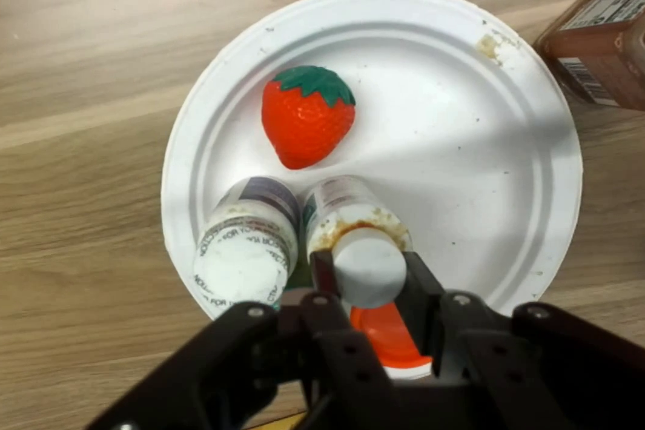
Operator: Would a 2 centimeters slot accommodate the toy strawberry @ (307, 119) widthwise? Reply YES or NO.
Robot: NO.
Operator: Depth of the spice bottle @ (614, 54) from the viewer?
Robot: 16.1 centimeters.
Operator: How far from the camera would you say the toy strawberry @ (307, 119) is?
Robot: 19.7 centimeters.
